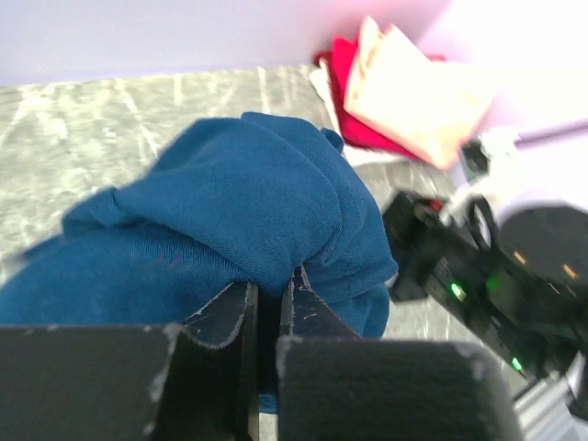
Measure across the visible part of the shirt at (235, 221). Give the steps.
Real size ~ 12.6 cm
Edges: (64, 215), (383, 227)
Size in pixels = sqrt((383 - 64)**2 + (227 - 215)**2) = 319 px
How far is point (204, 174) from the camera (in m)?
0.12
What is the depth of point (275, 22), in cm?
56.1
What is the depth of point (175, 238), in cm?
11.9
